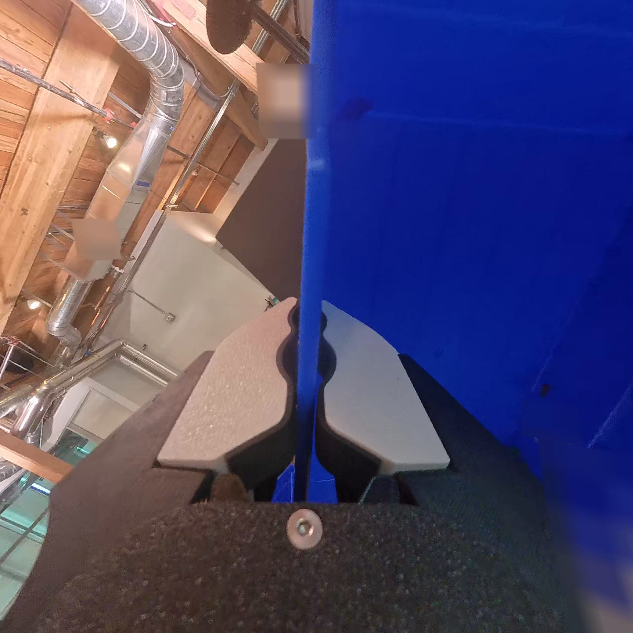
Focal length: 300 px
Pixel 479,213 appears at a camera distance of 17.1 centimeters.
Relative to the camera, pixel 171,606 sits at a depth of 3.9 centimeters.
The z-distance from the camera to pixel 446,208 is 16.9 centimeters.
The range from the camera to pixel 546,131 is 15.3 centimeters.
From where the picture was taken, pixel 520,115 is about 14.6 centimeters away.
